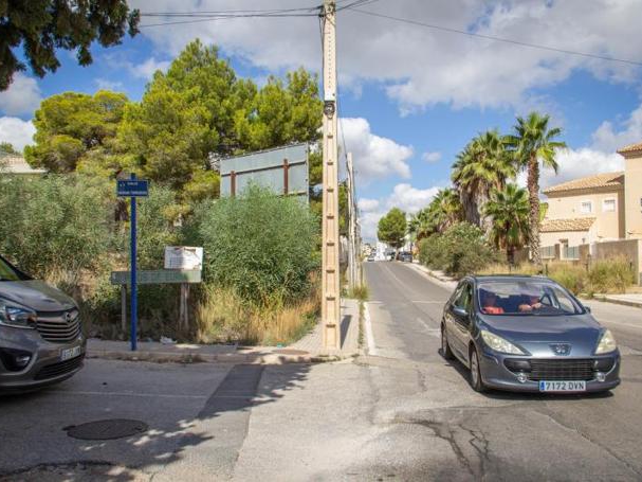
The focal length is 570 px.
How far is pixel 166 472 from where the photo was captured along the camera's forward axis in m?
4.45

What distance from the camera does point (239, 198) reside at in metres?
14.4

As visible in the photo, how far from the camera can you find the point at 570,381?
6.41 metres

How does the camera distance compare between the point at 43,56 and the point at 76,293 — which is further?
the point at 76,293

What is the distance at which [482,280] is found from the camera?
864cm

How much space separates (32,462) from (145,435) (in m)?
1.03

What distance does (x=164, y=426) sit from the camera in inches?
224

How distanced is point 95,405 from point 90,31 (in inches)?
193

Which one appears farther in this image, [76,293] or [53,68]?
[76,293]

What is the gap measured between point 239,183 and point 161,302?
615 centimetres

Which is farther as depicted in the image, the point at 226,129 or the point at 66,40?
the point at 226,129

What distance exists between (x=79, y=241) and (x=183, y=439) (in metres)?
10.1

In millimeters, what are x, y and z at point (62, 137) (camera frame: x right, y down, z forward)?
(-14504, -5825, 31847)

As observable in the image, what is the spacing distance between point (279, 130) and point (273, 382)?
67.5 ft

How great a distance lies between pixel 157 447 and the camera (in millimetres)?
5023

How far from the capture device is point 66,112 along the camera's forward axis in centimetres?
3344

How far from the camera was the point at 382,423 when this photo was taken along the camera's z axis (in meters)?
5.91

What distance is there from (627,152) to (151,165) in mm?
36592

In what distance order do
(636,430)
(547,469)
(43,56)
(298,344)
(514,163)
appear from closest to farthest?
1. (547,469)
2. (636,430)
3. (43,56)
4. (298,344)
5. (514,163)

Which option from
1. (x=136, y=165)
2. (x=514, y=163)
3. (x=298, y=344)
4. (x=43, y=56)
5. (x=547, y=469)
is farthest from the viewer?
(x=514, y=163)

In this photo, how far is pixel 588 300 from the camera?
23704 millimetres

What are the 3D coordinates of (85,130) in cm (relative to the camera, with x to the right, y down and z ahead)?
(-1375, -641, 3304)

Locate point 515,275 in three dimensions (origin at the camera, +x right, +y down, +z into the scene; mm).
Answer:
(3027, 543, 8877)
